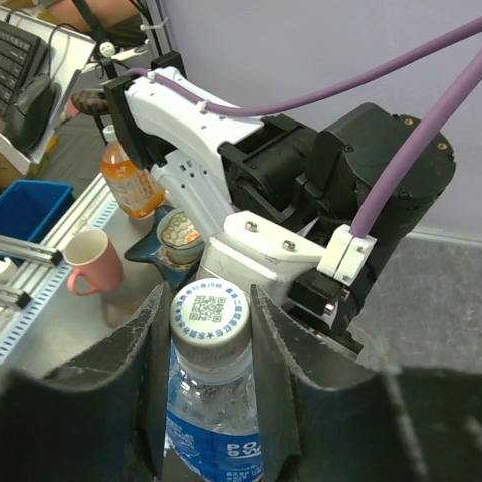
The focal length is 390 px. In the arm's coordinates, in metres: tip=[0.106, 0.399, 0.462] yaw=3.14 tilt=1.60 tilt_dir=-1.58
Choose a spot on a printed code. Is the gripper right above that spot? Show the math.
Printed code: at (207, 308)
Where the gripper would land: (213, 296)
Offset right in the picture ≈ 0.001 m
Offset up in the picture ≈ -0.014 m
Picture right, in the arm's axes = (cos(yaw), sin(yaw)) = (cos(3.14), sin(3.14)) = (-1.000, 0.002)
Picture up, in the arm's axes = (-sin(yaw), cos(yaw)) = (-0.002, -1.000)
Move = offset right × picture right + offset up × picture up = 0.001 × (-1.000, 0.002) + (-0.014) × (-0.002, -1.000) = (-0.001, 0.014) m
Goal = tip + move = (0.106, 0.399) + (-0.001, 0.014) = (0.105, 0.413) m
Length of the move = √((-0.001)² + 0.014²) = 0.014 m
Lined up (within 0.02 m)? 0.014 < 0.02, so yes
